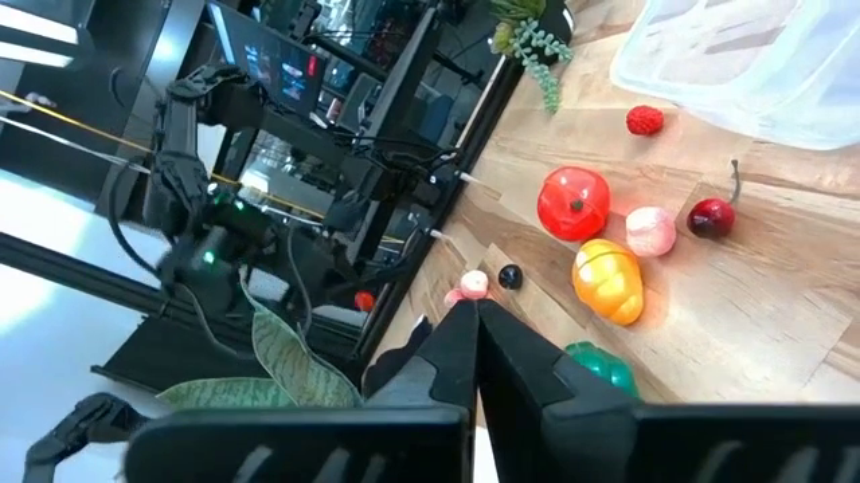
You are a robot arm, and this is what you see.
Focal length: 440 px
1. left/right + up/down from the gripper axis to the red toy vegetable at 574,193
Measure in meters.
right by 0.095 meters / down by 0.029 meters
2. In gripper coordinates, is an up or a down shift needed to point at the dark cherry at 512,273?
down
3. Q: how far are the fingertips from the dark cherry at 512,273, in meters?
about 0.327 meters
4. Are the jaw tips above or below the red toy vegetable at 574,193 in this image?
below
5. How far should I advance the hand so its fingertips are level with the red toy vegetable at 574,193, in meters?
about 0.237 meters
